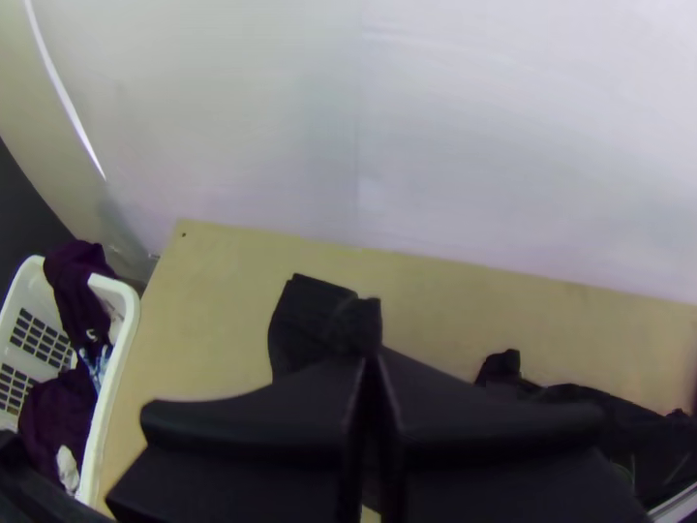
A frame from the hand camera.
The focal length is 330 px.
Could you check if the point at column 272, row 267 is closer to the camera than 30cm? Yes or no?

No

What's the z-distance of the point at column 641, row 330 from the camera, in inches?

Its depth is about 14in.

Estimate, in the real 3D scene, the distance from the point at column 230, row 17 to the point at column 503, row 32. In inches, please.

approx 13in

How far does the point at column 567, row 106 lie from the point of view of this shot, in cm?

Its depth is about 31cm.

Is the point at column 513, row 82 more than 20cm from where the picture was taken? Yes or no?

Yes

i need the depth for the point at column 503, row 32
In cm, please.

Close to 27cm.

